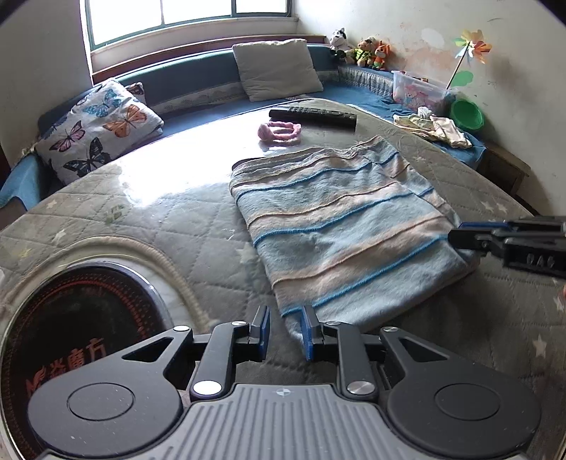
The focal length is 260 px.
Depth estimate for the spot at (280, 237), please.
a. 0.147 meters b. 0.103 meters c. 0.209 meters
c.
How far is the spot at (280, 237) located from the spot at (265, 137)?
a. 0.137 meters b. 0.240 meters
b.
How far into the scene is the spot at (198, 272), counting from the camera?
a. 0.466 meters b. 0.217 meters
b.
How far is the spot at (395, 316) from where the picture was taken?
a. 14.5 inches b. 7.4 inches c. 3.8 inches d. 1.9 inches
b.
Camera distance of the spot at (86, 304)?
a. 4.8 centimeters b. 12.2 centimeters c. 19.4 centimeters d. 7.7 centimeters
c.
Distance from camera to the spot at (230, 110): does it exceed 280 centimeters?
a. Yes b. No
b.
